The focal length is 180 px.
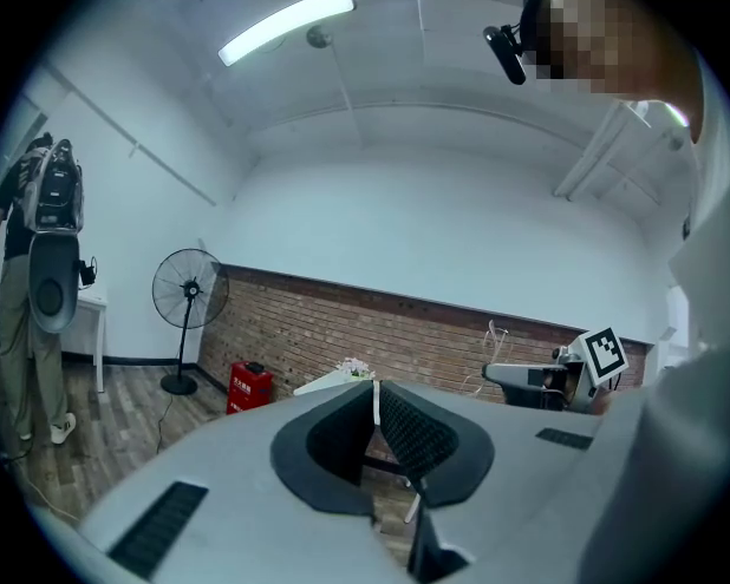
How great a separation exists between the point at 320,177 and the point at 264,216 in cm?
74.9

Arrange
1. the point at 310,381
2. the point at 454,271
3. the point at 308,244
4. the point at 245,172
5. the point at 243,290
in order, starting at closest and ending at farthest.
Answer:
the point at 454,271, the point at 310,381, the point at 308,244, the point at 243,290, the point at 245,172

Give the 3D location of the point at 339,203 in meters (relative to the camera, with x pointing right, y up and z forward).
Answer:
(-0.239, 0.824, 1.556)

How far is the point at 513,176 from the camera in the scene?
4.128 ft

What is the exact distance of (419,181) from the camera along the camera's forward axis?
56.62 inches

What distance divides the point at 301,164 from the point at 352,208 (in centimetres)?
107.2

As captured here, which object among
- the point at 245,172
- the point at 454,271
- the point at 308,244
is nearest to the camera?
the point at 454,271

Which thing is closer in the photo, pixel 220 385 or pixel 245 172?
pixel 220 385

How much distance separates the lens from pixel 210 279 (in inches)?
72.72

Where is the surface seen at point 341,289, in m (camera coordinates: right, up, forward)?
(-0.195, 0.020, 1.499)

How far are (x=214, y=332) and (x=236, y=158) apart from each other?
2247 millimetres

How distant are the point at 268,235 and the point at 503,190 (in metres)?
2.31

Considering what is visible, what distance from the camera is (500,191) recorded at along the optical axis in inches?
49.52

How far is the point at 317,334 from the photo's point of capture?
1.45m

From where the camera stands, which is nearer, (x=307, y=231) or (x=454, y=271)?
(x=454, y=271)

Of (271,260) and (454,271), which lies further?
(271,260)

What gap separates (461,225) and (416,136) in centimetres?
112.6

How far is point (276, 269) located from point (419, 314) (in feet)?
4.25

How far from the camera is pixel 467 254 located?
3.982ft

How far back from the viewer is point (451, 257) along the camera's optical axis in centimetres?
123.2

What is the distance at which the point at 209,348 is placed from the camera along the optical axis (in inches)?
66.58

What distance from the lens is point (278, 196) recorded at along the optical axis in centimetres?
177.7

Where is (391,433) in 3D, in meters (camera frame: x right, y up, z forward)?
(0.014, -0.079, 0.082)
